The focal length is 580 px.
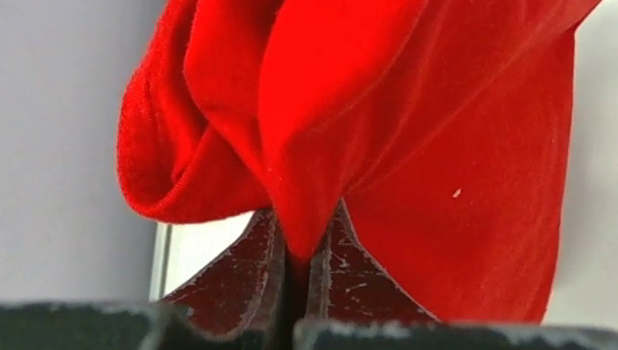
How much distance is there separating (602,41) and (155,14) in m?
0.369

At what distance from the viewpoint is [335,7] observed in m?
0.094

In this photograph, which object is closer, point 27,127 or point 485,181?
point 485,181

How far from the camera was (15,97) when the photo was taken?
406mm

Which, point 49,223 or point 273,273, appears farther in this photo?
point 49,223

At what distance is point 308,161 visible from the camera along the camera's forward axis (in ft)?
0.342

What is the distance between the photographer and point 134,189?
0.408 ft

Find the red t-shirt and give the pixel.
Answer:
(401,53)

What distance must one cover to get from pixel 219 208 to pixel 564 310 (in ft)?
0.970

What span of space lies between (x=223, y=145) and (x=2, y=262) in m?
0.356

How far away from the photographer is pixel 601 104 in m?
0.347

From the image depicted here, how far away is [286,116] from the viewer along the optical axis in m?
0.098

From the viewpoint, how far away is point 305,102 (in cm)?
9.7

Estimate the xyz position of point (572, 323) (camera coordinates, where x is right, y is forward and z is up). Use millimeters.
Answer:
(159, 348, -89)

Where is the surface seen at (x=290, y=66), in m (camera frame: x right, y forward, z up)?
(-0.003, 0.098, 0.018)

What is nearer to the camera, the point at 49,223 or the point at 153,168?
the point at 153,168

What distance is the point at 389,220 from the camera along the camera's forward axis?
0.154 metres
